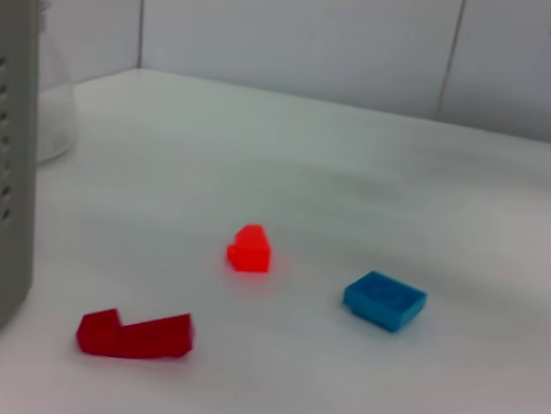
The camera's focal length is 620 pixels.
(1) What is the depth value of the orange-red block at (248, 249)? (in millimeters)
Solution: 349 mm
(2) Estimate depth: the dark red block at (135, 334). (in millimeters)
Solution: 270 mm
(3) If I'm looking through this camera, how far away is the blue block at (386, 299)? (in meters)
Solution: 0.315 m
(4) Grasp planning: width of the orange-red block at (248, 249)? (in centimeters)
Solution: 2.5 cm
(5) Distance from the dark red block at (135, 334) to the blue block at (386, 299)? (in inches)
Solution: 5.0 in
